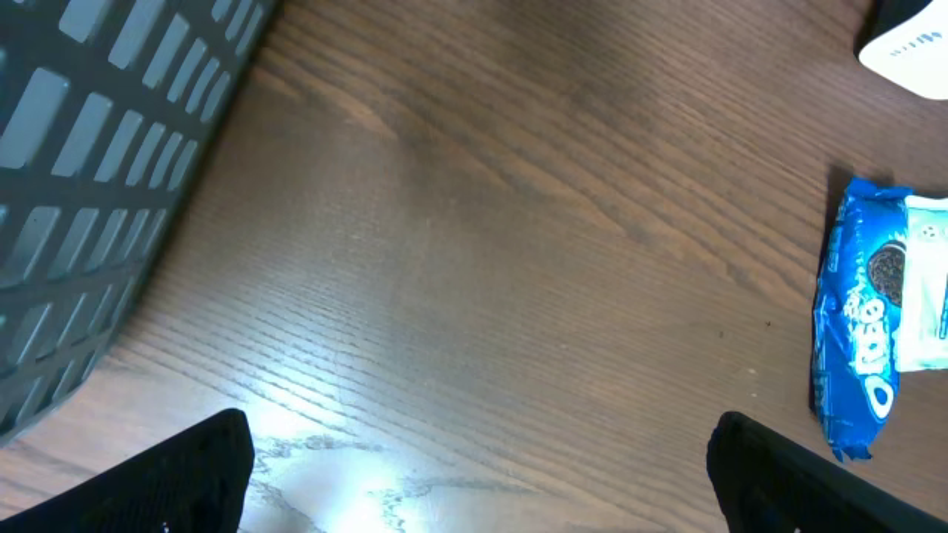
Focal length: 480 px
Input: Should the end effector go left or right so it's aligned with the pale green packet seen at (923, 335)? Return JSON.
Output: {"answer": "right"}
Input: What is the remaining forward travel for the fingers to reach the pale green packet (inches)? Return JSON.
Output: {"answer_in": 8.6}
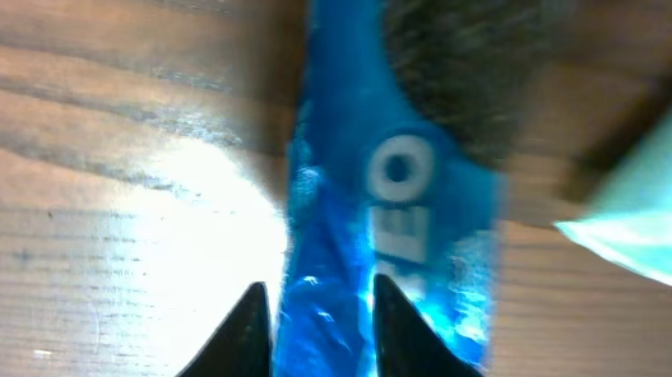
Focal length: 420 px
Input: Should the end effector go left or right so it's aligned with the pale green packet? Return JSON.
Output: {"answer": "right"}
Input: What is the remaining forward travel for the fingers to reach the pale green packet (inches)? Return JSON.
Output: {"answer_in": 0.5}
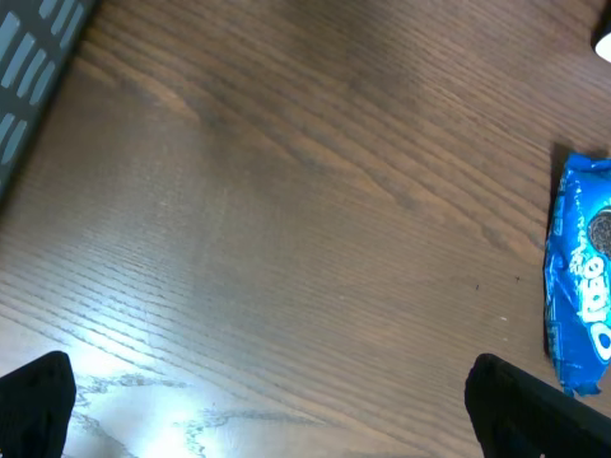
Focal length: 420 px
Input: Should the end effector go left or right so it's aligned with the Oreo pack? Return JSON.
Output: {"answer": "right"}
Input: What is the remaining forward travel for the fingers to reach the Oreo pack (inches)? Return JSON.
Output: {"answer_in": 8.6}
